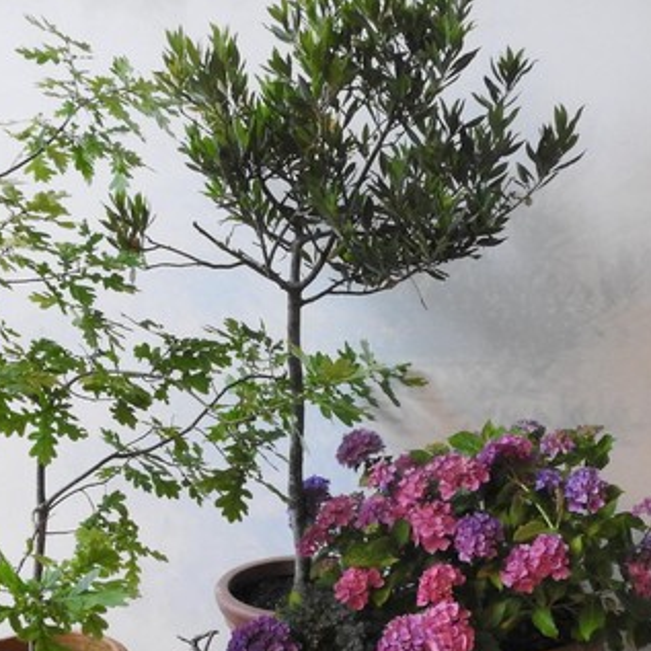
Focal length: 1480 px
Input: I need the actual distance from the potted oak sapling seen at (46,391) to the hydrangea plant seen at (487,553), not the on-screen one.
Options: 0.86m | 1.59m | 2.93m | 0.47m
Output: 0.86m
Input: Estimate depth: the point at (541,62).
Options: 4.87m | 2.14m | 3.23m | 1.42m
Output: 3.23m
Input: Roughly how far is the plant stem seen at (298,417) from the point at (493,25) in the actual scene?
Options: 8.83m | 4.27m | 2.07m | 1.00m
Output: 1.00m
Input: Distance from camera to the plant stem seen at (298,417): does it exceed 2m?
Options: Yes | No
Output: Yes
